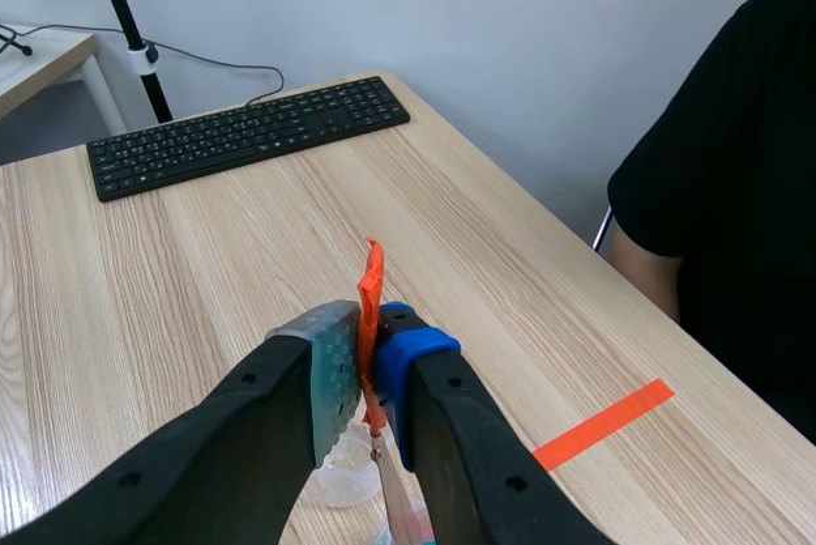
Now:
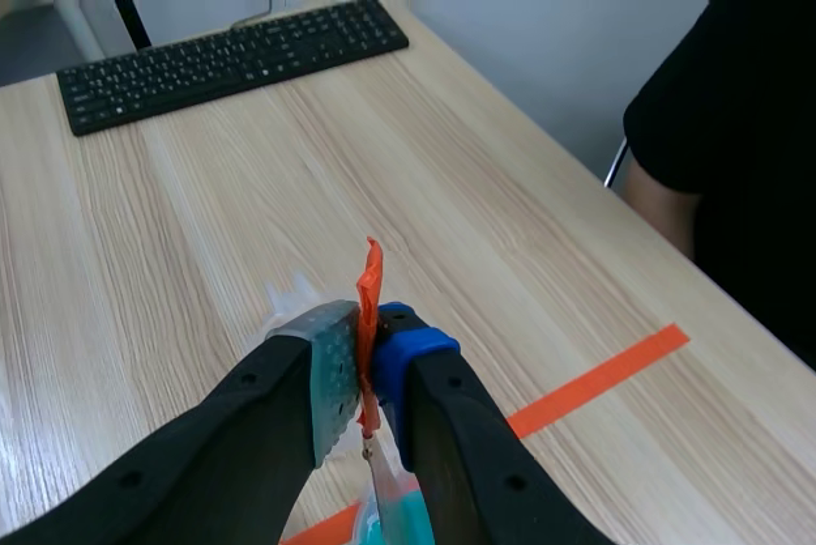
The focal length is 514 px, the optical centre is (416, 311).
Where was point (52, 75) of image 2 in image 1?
[82, 146]
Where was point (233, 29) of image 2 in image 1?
[248, 105]
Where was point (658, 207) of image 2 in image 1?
[643, 271]
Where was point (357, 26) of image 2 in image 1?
[362, 103]
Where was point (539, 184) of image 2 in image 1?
[531, 248]
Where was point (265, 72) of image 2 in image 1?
[277, 144]
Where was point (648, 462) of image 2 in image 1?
[637, 511]
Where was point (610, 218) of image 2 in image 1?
[597, 280]
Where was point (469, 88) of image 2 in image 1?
[465, 159]
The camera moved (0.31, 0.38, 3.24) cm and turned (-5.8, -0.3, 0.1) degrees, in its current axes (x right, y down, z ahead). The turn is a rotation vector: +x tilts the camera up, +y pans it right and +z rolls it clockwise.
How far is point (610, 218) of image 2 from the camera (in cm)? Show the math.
Same point in image 1: (597, 280)
Lens distortion: small
Without the rotation = (597, 280) rotated by (5.8, 0.3, -0.1) degrees = (602, 227)
Disparity in y = 227 - 218 = 9 px, too small to triangulate
Estimated depth ≈ 51.2 cm
